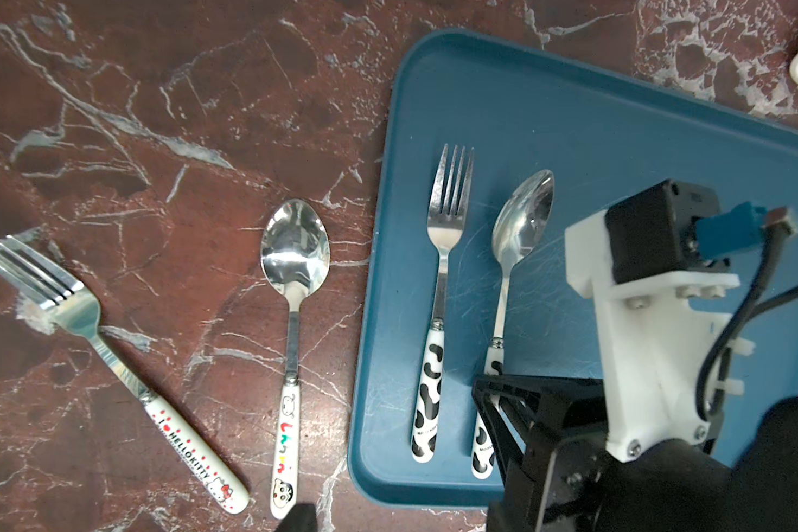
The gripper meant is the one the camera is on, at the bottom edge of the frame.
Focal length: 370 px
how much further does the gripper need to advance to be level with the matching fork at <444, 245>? 0.151 m
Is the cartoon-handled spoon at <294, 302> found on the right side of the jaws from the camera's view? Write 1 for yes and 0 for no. 0
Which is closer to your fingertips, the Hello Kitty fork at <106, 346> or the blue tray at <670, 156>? The Hello Kitty fork
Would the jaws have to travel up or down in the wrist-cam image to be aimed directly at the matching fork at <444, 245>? Up
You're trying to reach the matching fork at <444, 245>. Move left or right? Right
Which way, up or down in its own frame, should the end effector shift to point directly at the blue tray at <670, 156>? Up
